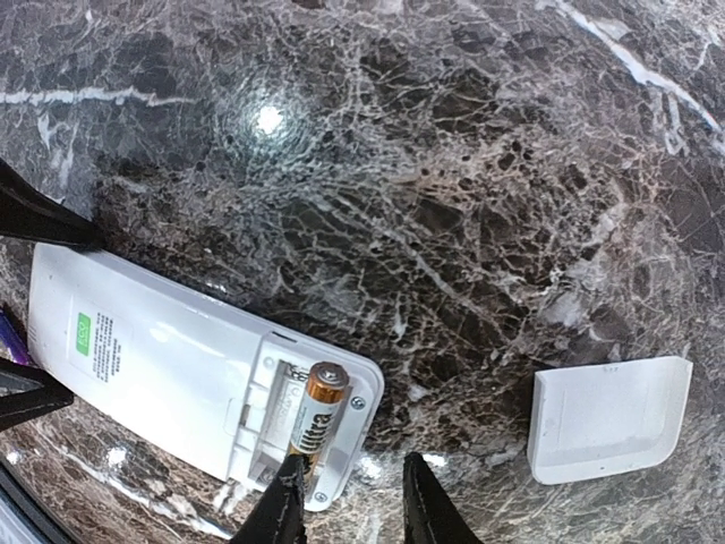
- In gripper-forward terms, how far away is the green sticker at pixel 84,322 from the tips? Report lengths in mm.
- 31 mm
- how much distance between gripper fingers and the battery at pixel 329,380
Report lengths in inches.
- 1.1 in
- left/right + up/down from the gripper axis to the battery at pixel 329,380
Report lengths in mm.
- 6 mm to the left; 24 mm up
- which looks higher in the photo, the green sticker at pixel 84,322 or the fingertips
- the green sticker at pixel 84,322
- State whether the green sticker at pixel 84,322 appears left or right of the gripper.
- left
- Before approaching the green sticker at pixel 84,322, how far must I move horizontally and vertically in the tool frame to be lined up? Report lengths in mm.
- 93 mm to the left; 24 mm up
